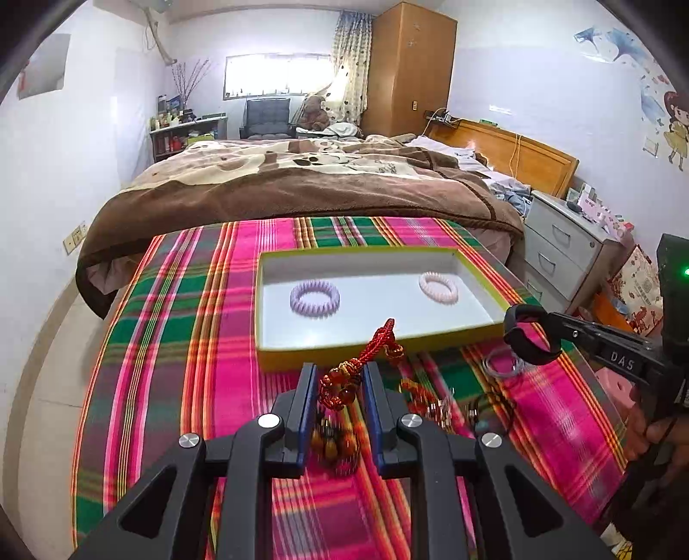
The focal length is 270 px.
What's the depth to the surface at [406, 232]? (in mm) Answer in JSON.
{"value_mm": 459}
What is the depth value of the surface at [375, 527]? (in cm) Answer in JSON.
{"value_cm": 12.9}
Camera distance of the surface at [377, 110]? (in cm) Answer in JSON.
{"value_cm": 205.5}
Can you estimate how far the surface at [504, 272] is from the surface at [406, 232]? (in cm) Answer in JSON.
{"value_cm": 19.0}
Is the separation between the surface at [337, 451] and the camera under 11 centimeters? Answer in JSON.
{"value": false}
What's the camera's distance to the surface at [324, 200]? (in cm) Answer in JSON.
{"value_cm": 75.0}
